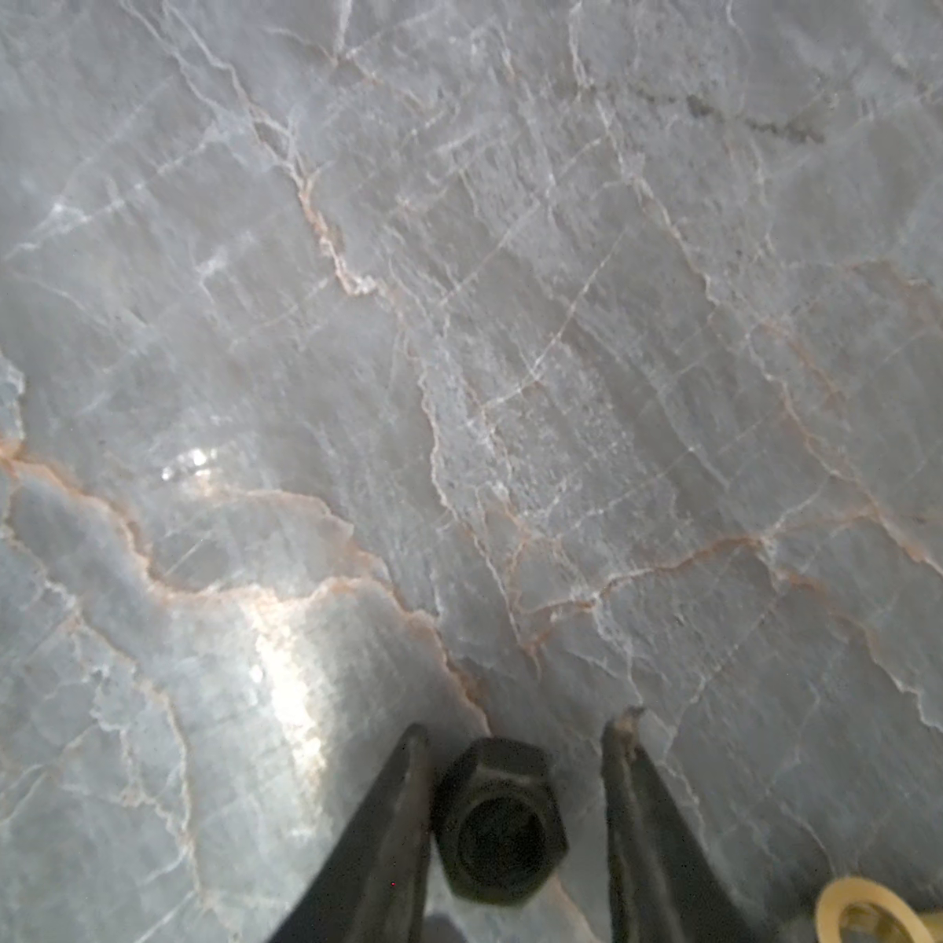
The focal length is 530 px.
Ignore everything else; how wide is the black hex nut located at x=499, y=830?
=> 2.1 centimetres
